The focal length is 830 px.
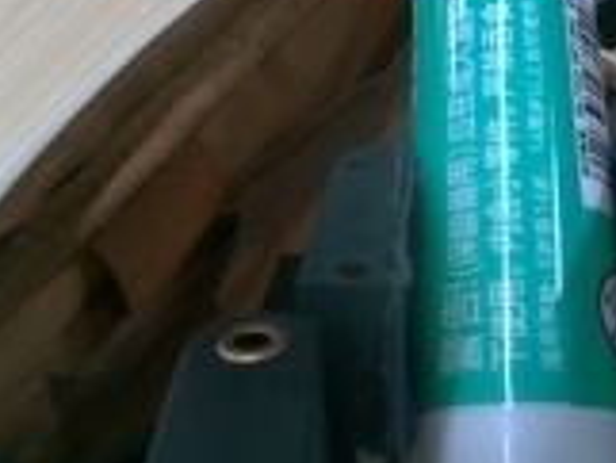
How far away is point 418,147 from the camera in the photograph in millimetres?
104

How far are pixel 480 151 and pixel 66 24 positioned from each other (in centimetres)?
24.6

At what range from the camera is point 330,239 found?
0.273 feet

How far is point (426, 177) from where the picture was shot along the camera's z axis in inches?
3.90

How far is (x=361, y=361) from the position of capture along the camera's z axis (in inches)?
3.04

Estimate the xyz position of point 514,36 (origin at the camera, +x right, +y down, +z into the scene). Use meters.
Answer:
(0.027, -0.025, 0.103)

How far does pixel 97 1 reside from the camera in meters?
0.314

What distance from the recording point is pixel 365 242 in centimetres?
8.2

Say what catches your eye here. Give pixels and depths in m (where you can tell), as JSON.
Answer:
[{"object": "green-and-white tube", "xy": [510, 158], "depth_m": 0.093}, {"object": "open tan pouch", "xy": [139, 197]}]

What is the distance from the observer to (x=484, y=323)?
3.44 inches

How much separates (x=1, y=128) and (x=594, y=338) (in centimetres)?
23.6

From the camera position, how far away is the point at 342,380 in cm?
7.8

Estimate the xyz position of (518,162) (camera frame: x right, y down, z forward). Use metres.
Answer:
(0.024, -0.008, 0.093)

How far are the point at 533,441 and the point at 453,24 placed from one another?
56 mm
